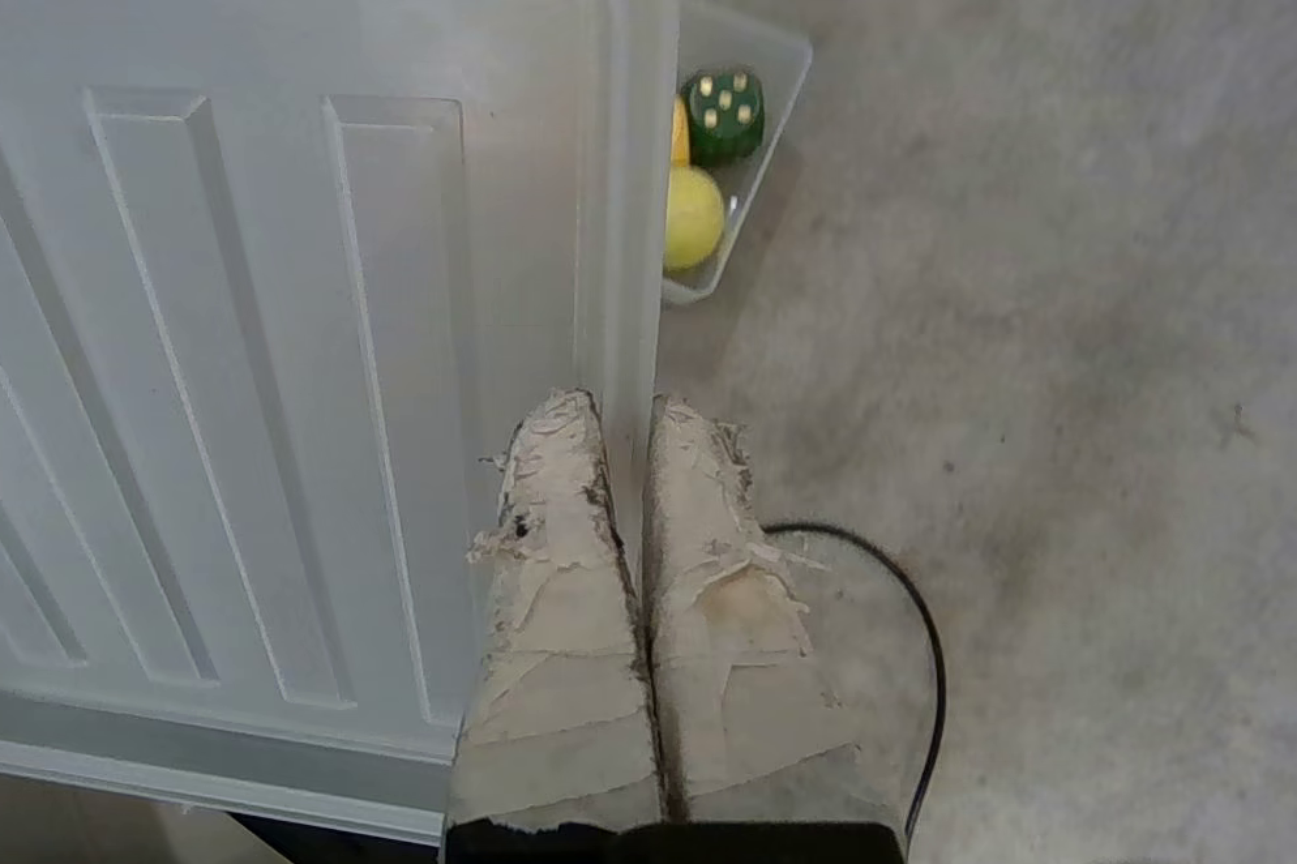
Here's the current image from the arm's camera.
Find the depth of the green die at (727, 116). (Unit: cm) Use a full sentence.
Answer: The depth of the green die at (727, 116) is 53.5 cm.
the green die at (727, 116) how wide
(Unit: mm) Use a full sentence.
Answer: The real width of the green die at (727, 116) is roughly 48 mm.
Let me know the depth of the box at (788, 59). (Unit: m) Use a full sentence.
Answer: From the viewpoint of this photo, the box at (788, 59) is 0.517 m away.
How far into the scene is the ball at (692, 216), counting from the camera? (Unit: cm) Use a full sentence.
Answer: Measured from the camera, the ball at (692, 216) is 53.0 cm away.
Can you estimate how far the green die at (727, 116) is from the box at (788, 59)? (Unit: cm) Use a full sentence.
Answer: The vector from the box at (788, 59) to the green die at (727, 116) has a length of 4.8 cm.
